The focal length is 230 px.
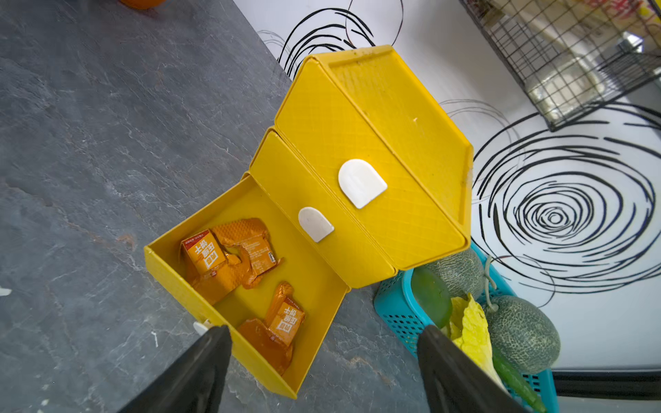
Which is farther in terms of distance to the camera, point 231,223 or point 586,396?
point 586,396

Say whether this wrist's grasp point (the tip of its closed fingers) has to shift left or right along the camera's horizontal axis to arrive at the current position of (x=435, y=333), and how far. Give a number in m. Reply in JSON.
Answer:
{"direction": "right", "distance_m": 0.041}

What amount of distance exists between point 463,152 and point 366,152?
18.2 centimetres

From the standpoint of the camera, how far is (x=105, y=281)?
0.723ft

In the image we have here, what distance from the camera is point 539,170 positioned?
39.8cm

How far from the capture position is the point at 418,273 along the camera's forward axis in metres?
0.365

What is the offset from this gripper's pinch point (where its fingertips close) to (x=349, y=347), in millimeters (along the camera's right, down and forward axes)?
(37, 141, 239)

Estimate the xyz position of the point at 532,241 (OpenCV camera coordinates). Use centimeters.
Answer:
(40.0, 6.4, 44.2)

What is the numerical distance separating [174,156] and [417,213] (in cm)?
31.3

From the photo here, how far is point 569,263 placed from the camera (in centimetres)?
42.2

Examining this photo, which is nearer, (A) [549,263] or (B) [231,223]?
(B) [231,223]

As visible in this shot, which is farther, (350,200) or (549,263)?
(549,263)

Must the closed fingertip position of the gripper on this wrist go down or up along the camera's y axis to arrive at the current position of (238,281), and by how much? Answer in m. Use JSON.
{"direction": "down", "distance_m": 0.035}

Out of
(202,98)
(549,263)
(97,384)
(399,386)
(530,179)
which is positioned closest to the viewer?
(97,384)

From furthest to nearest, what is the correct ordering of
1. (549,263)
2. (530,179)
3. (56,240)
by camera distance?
(549,263), (530,179), (56,240)

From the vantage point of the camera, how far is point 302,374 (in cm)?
22.9

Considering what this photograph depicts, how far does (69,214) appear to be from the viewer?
0.745 feet

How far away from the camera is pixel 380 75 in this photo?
0.820ft

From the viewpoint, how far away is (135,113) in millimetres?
309

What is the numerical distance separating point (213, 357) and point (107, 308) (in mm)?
212

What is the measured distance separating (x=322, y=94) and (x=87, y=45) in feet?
1.200

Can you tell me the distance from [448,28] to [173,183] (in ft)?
1.612

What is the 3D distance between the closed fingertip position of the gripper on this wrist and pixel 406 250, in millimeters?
140

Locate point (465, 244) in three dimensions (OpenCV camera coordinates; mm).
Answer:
(113, 29, 183)

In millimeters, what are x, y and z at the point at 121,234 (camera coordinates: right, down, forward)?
(-214, 28, 243)

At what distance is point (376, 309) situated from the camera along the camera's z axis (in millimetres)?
380

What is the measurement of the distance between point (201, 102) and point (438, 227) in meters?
0.393
